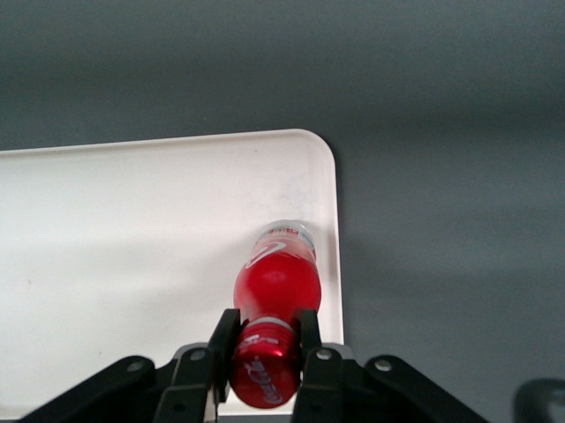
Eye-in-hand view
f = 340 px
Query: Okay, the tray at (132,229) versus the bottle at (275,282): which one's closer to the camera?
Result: The bottle is in front.
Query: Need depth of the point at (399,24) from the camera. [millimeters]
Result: 296 millimeters or so.
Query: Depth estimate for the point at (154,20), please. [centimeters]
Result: Close to 30.7 centimeters.
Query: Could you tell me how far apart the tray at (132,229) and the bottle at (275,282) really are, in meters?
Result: Somewhere around 0.212 meters.
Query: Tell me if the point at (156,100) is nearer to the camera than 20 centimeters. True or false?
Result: false
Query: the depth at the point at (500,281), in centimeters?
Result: Around 31.0 centimeters.
